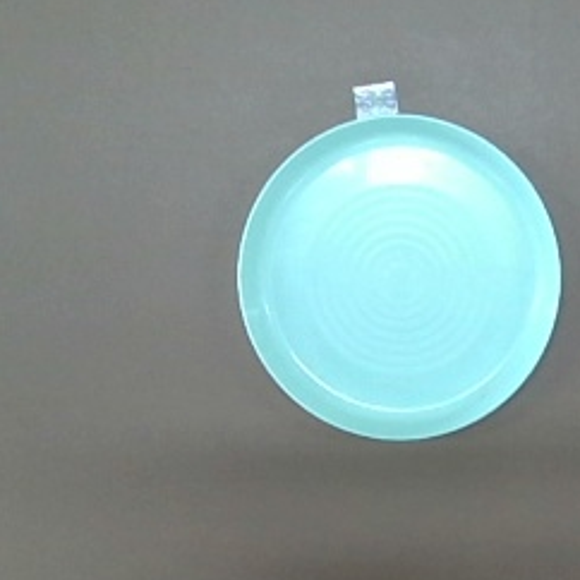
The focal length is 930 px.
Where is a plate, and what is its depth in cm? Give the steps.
Pixel: (401, 279)
Opposite edges: (285, 162), (513, 391)
Apparent span = √((513 − 285)² + (391 − 162)²) = 323 px
True span ≈ 18.6 cm
Distance = focal length × true span ÷ apparent span = 930 × 18.6 ÷ 323 = 53.6 cm
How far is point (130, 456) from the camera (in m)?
0.568
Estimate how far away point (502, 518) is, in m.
0.572
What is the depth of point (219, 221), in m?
0.541
